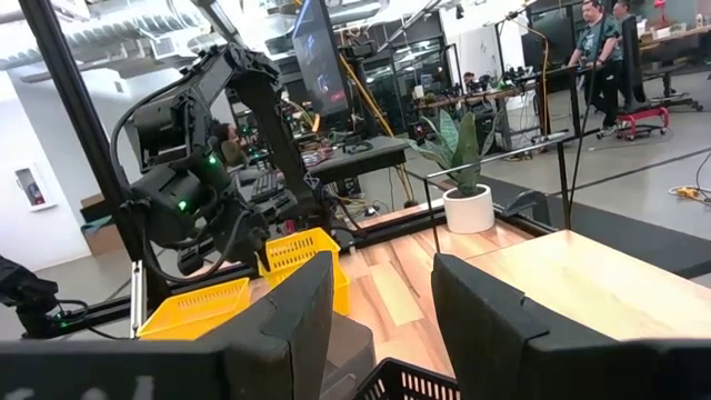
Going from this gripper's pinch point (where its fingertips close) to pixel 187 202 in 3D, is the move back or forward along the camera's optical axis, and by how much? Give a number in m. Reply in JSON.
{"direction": "forward", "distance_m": 0.300}

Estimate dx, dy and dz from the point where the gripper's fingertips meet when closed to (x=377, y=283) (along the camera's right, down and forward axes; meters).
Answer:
(0.028, 0.121, 0.506)

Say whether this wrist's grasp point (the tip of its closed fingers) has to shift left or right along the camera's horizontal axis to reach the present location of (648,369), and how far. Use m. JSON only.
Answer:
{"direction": "right", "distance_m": 0.021}

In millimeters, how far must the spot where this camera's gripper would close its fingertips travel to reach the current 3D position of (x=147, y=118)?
413

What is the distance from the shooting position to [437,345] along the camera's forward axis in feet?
1.416

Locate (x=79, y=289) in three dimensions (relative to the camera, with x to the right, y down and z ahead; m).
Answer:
(-2.353, 0.749, 3.048)

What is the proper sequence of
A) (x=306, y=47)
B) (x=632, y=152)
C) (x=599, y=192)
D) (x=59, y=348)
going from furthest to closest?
1. (x=632, y=152)
2. (x=599, y=192)
3. (x=306, y=47)
4. (x=59, y=348)

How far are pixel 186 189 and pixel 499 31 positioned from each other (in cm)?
422.3

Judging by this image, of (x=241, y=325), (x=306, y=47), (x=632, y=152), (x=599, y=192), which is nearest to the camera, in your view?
(x=241, y=325)

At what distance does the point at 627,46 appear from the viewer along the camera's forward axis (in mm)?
3296

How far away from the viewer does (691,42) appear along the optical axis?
12.094ft

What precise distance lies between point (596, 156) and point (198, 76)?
12.586 feet

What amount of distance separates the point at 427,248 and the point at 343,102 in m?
0.668

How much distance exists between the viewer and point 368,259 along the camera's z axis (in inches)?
28.28

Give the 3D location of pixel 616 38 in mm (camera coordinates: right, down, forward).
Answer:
(2421, -1514, 3298)

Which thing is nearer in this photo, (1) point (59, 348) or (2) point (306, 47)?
(1) point (59, 348)

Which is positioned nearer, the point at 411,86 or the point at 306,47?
the point at 306,47

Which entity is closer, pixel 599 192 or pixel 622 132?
pixel 599 192

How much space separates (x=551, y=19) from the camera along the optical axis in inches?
135.35

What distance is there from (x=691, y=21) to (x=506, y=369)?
515.5 cm

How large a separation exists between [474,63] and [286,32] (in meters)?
2.242

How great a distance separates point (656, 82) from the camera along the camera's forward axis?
3.976 meters

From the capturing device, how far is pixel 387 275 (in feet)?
2.092

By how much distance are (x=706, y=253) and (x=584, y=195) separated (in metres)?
1.184

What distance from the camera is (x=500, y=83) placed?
3.944 m

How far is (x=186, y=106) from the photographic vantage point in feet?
1.377

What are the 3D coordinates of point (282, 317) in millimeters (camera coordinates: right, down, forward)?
(-13, 21, 65)
